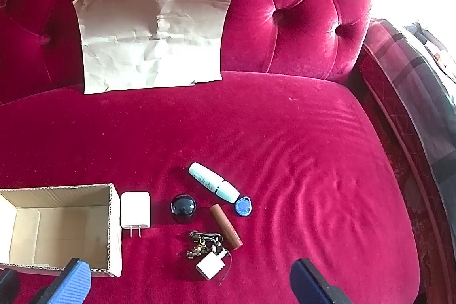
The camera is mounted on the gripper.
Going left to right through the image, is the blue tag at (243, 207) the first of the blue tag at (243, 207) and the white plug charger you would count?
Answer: No
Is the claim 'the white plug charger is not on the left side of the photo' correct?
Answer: No
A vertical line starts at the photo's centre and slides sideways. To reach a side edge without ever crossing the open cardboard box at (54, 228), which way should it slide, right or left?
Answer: Right
